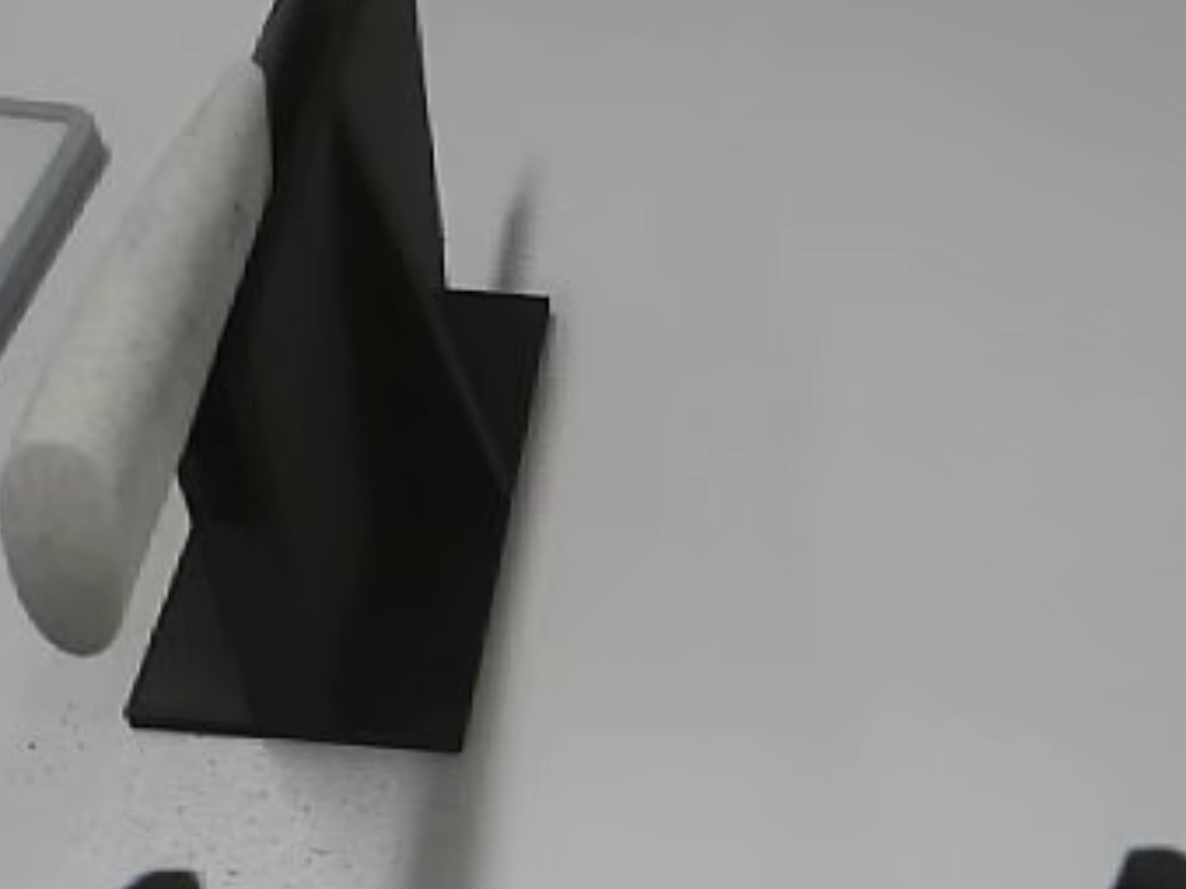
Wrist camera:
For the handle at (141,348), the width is 2.5 cm.
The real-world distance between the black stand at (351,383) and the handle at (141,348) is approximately 11.7 cm.
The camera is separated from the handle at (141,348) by 26.8 cm.
